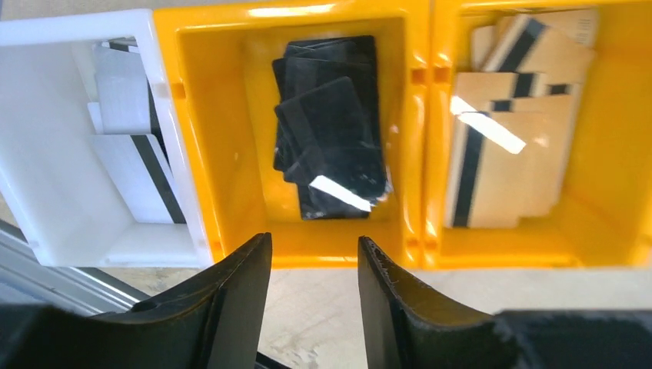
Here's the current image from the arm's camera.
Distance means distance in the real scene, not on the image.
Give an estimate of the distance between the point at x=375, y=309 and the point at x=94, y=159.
Around 248 millimetres.

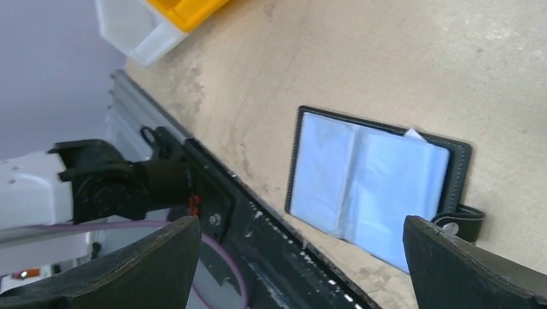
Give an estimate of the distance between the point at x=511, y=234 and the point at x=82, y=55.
Around 658 millimetres.

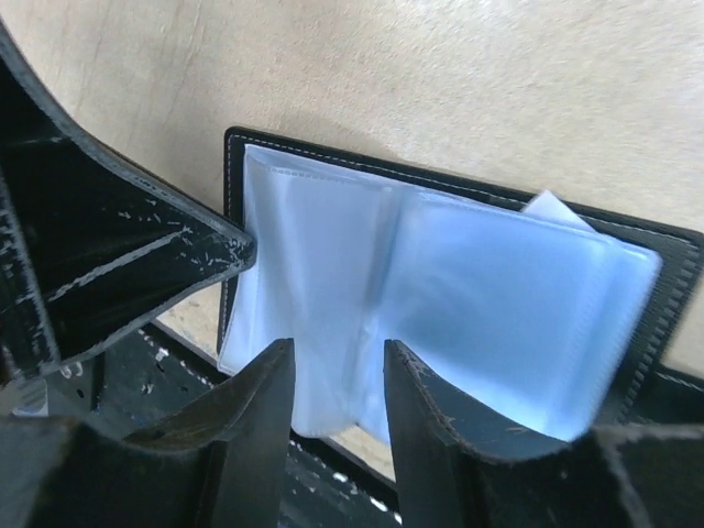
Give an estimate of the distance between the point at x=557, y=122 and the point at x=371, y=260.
Around 69 millimetres.

